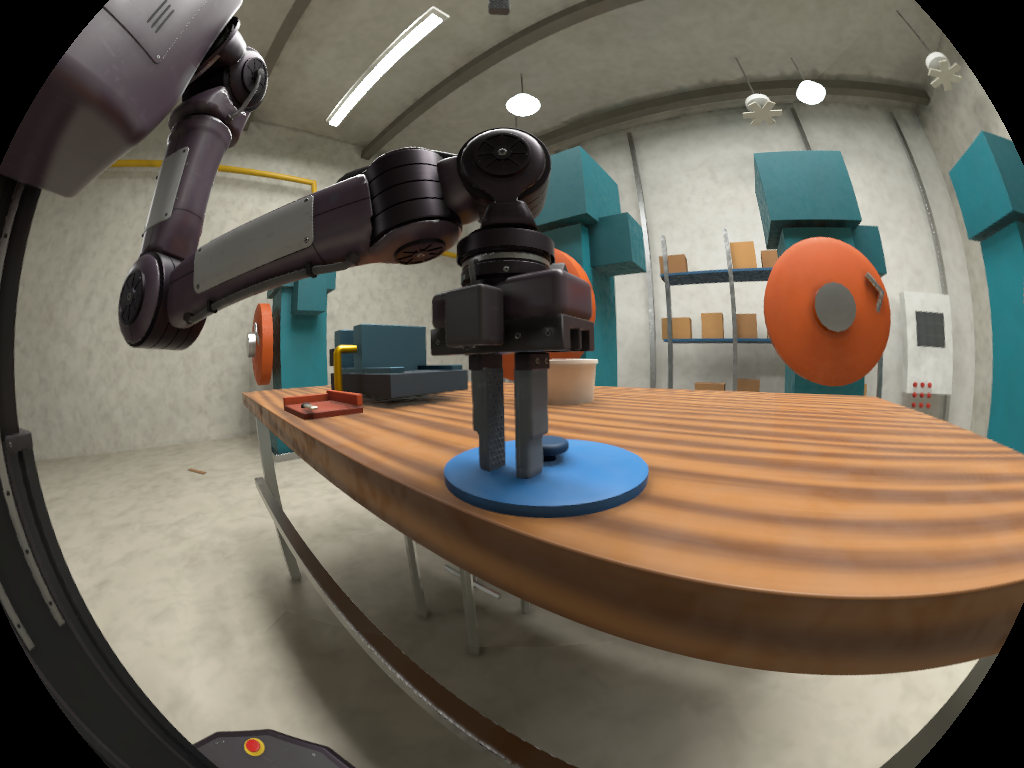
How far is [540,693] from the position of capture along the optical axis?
0.689 m

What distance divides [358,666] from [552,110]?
21.796 ft

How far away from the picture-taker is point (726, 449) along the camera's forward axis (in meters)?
0.290

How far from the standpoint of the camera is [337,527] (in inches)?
66.95

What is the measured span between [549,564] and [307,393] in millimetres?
1120

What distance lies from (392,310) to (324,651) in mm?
5813

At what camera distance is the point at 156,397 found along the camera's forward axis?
2.712 m

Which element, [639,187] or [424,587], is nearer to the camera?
[424,587]

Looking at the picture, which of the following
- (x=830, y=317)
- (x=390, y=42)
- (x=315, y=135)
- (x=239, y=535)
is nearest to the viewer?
(x=830, y=317)

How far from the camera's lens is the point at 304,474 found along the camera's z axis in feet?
8.372

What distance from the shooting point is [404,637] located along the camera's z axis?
91.6 centimetres

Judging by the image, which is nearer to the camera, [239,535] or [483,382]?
[483,382]

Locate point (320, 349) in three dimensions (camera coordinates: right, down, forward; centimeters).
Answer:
(-220.2, -39.7, 341.6)

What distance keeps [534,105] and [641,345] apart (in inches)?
151.12

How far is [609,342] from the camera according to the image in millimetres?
2252

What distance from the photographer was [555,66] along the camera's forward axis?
10.528ft

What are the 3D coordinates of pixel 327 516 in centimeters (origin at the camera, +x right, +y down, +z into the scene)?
(-119.1, 85.6, 182.5)

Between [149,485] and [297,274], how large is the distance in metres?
3.544

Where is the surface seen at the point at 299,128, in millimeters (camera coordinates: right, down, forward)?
(-3703, -4453, 3797)

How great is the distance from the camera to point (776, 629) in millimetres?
83

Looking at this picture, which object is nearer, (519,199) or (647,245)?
(519,199)

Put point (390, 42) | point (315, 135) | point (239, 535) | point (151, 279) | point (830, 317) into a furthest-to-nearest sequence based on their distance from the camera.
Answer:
1. point (315, 135)
2. point (390, 42)
3. point (239, 535)
4. point (830, 317)
5. point (151, 279)

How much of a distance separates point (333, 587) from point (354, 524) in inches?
56.29
